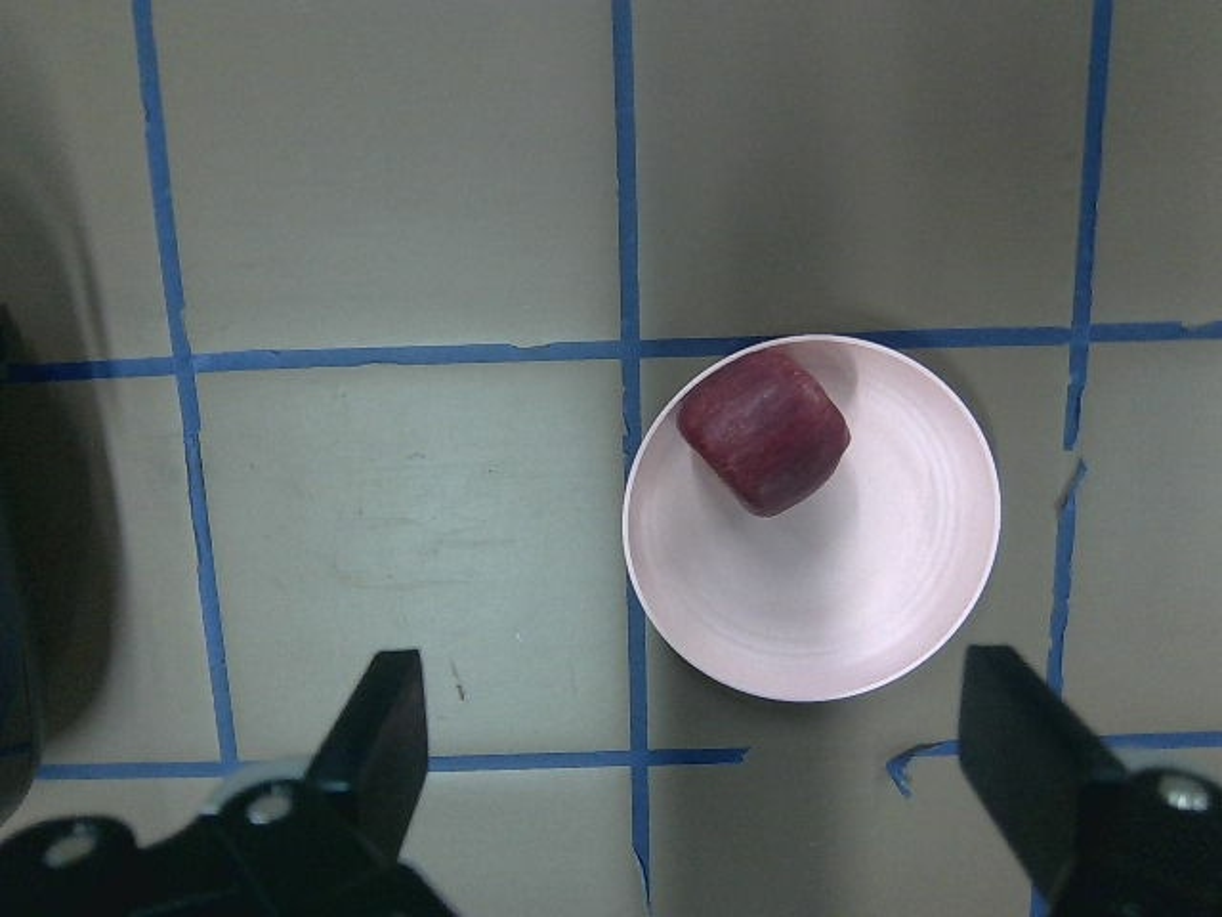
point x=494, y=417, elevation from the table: 0.0 cm
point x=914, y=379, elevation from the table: 2.3 cm
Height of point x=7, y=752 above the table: 5.6 cm
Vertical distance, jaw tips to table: 32.8 cm
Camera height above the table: 47.6 cm
